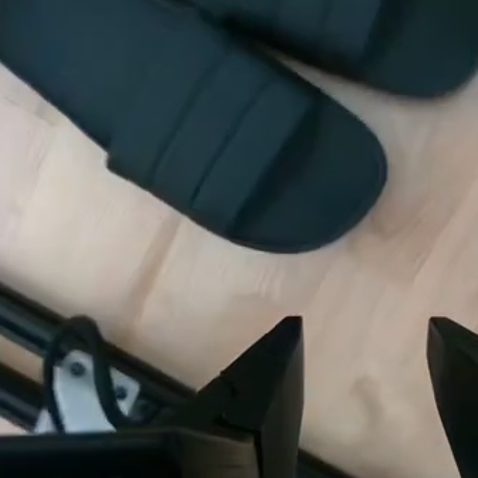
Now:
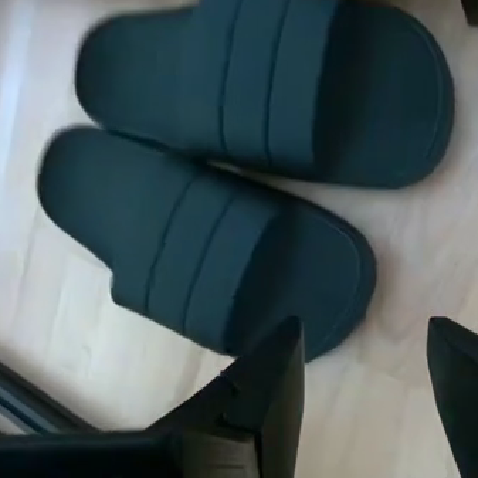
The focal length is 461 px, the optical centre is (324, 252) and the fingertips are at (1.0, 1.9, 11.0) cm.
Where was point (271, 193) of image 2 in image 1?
[300, 82]
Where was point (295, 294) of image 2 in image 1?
[305, 188]
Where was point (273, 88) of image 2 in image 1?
out of view
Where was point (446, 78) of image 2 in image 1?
out of view
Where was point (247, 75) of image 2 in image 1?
out of view
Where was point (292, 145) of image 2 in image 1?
[349, 31]
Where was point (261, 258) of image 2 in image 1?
[289, 149]
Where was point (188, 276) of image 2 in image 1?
[206, 155]
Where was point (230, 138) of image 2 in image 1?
[286, 9]
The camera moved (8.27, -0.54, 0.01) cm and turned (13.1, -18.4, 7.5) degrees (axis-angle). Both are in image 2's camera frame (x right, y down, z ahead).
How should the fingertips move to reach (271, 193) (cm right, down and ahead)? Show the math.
In image 1: (300, 82)
Lens distortion: small
Without the rotation = (300, 82) rotated by (-13.1, 18.4, -7.5) degrees = (433, 186)
Parallax in x = 433 - 271 = 162 px
Pixels from centre = 433 - 324 = 109 px
Depth = (focal length · move right - pixels from centre · move ahead) / parallax = (461 · 8.27 - 109 · 0.01) / 162 = (3812.47 - 1.09) / 162 = 3811.38 / 162 = 23.5 cm
Right of the camera = (x - centre x) · depth / focal length = (271 - 324) · 23.5 / 461 = -2.7 cm
Down from the camera = (y - centre y) · depth / focal length = (193 - 252) · 23.5 / 461 = -3.0 cm
From the fingertips = (right, down, depth) - fingertips = (-2.7, -3.0, 23.5) - (1.0, 1.9, 11.0) = (-3.7, -4.9, 12.5) cm
Between the fingers? no
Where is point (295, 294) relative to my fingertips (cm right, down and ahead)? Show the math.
In image 1: (305, 188)
Lens distortion: small
Without the rotation = (305, 188) rotated by (-13.1, 18.4, -7.5) degrees = (455, 287)
Parallax in x = 455 - 295 = 160 px
Pixels from centre = 455 - 324 = 131 px
Depth = (focal length · move right - pixels from centre · move ahead) / parallax = (461 · 8.27 - 131 · 0.01) / 160 = (3812.47 - 1.31) / 160 = 3811.16 / 160 = 23.8 cm
Right of the camera = (x - centre x) · depth / focal length = (295 - 324) · 23.8 / 461 = -1.5 cm
Down from the camera = (y - centre y) · depth / focal length = (294 - 252) · 23.8 / 461 = 2.2 cm
From the fingertips = (right, down, depth) - fingertips = (-1.5, 2.2, 23.8) - (1.0, 1.9, 11.0) = (-2.5, 0.3, 12.8) cm
Between the fingers? no
